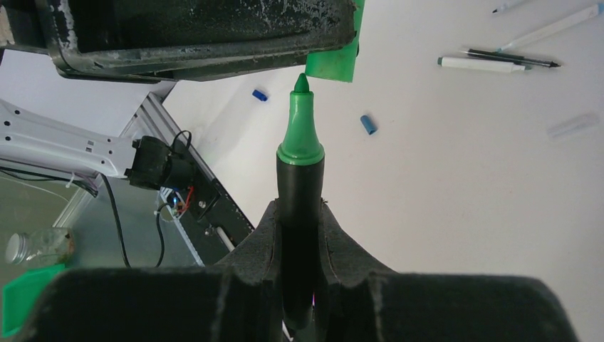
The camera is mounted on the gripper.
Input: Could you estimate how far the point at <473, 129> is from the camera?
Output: 0.397 metres
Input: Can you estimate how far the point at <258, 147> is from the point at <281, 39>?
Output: 0.486 metres
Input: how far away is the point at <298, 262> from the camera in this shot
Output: 0.115 metres
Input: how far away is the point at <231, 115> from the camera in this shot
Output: 0.626 metres
